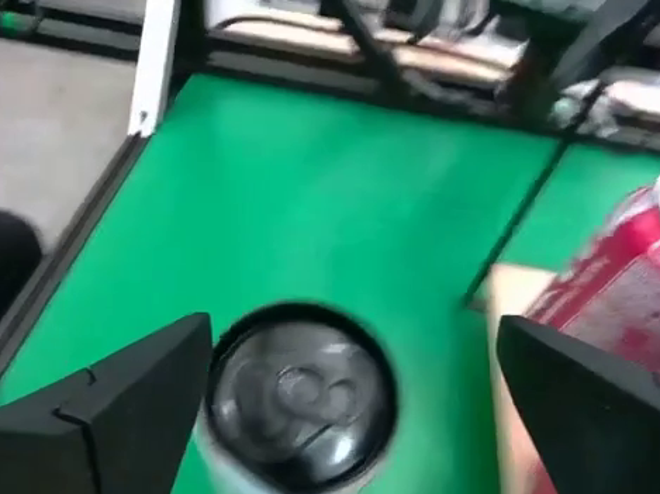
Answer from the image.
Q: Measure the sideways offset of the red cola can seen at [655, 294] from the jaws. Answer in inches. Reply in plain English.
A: The side-to-side move that centers the gripper on the red cola can seen at [655, 294] is 4.6 inches right.
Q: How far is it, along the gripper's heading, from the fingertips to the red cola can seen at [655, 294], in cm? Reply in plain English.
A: The remaining forward travel before the fingers are even with the red cola can seen at [655, 294] is 5.9 centimeters.
